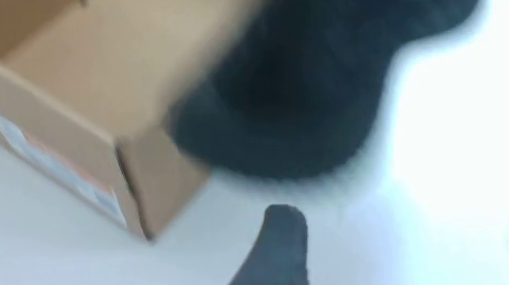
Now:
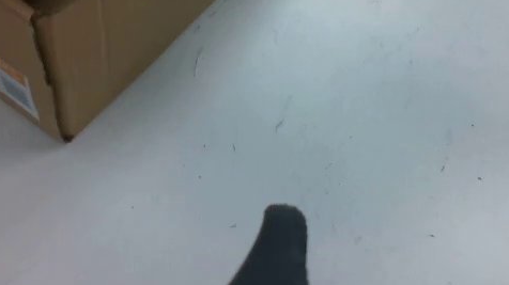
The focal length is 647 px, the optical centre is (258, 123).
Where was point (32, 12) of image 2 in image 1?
[116, 143]
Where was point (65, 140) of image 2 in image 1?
[148, 239]
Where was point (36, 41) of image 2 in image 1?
[120, 163]
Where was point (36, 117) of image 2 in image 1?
[124, 223]
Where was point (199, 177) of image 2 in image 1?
hidden
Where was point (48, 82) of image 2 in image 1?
[132, 195]
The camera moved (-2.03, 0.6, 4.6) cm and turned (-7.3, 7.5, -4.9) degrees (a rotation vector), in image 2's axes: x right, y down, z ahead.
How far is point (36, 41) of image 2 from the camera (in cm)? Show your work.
In image 1: (120, 163)
Lens distortion: small
Without the rotation = (120, 163) rotated by (7.3, -7.5, 4.9) degrees = (29, 64)
Disparity in y = 64 - 41 = 23 px
Pixels from centre = 64 - 123 = -59 px
Depth = (focal length · move down - pixels from centre · move ahead) / disparity = (647 · 0.6 - (-59) · 4.6) / 23 = (388.2 - (-271.4)) / 23 = 659.6 / 23 = 28.7 cm
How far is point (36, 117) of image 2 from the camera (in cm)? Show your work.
In image 1: (124, 223)
Lens distortion: small
Without the rotation = (124, 223) rotated by (7.3, -7.5, 4.9) degrees = (30, 126)
Disparity in y = 126 - 117 = 9 px, too small to triangulate
Depth ≈ 37.8 cm
